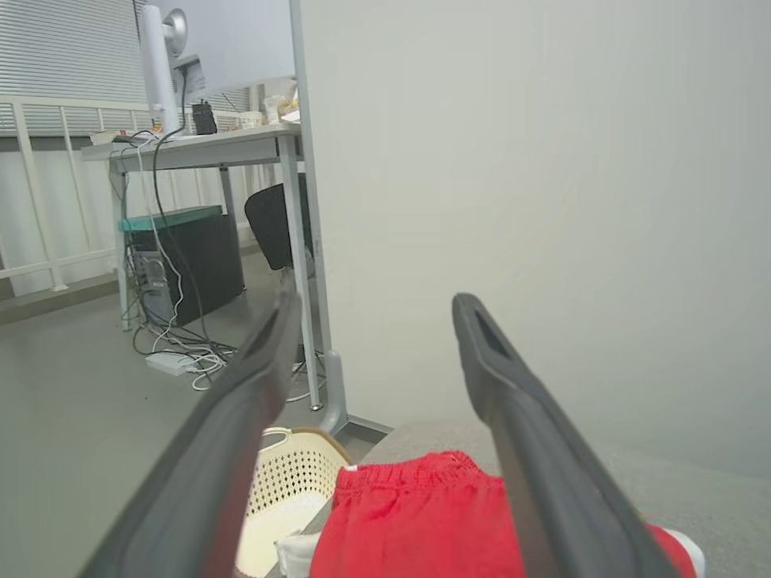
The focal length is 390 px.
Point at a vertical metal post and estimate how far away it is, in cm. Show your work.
Position in the image: (19, 109)
Opposite edges: (14, 103), (60, 290)
Span in the image = sqrt((60 - 14)^2 + (290 - 103)^2) = 193 px
Physical span ≈ 95.5 cm
Distance from the camera = focal length * physical span / span in the image = 390 * 95.5 / 193 = 193.0 cm
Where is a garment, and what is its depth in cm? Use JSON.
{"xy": [418, 524], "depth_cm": 21.3}
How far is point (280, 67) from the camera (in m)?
1.03
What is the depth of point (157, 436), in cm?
106.6
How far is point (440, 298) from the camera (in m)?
0.75
